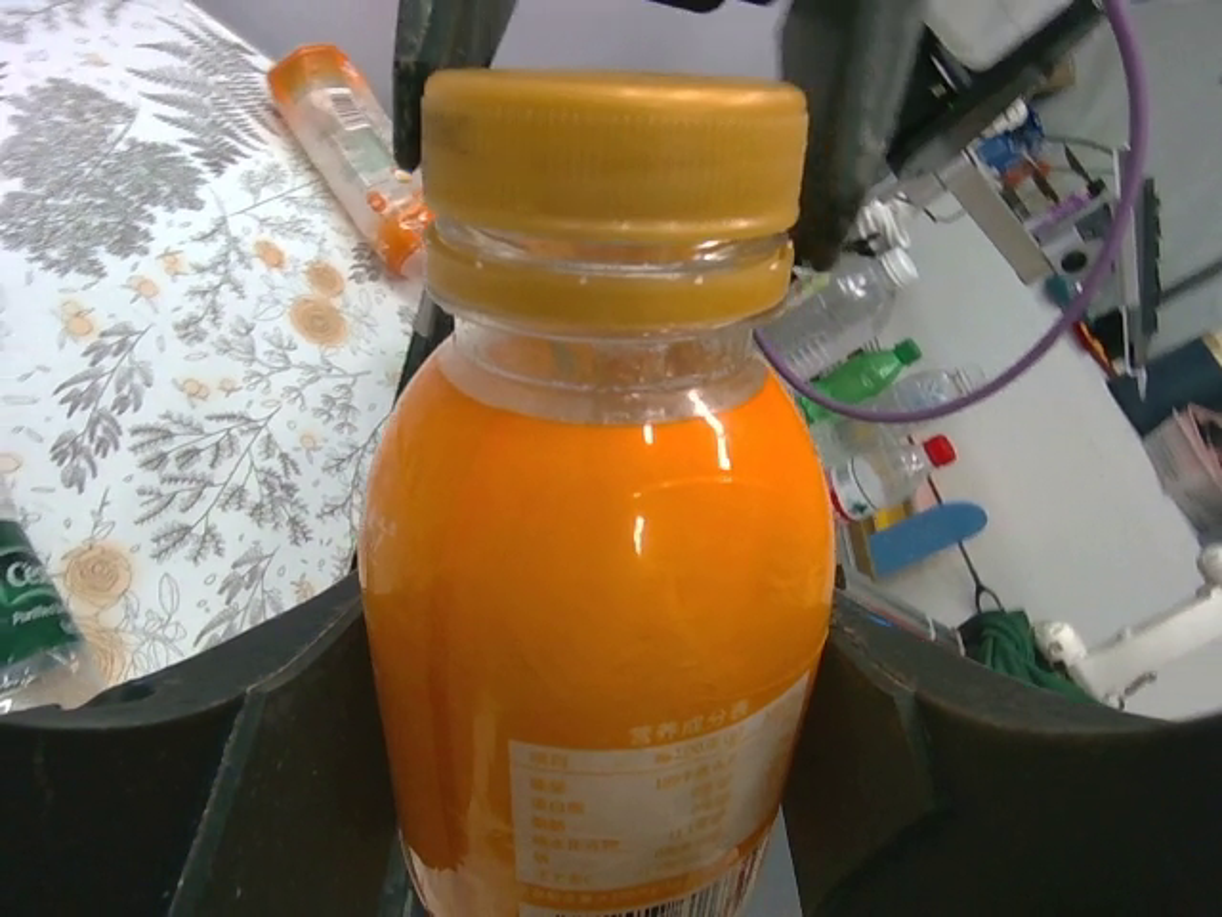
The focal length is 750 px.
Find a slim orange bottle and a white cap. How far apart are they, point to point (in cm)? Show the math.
Slim orange bottle: at (596, 539), depth: about 7.5 cm
White cap: at (898, 266), depth: about 75.7 cm
Offset across the image: about 37.1 cm
Depth offset = 75.7 - 7.5 = 68.2 cm
Distance = sqrt(offset across the image^2 + depth offset^2) = sqrt(37.1^2 + 68.2^2) = 77.6 cm
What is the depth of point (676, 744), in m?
0.081
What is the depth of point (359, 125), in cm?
54.8
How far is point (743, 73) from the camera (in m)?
0.675
